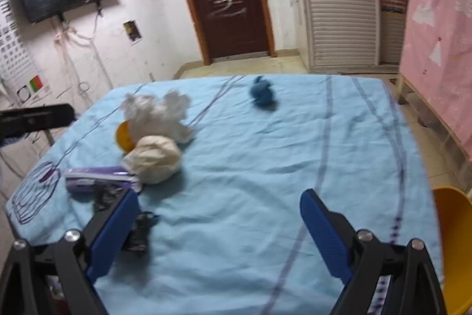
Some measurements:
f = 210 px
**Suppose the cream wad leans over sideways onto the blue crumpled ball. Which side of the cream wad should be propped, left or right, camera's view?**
right

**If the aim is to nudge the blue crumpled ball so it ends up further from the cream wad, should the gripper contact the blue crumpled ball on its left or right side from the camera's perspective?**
left

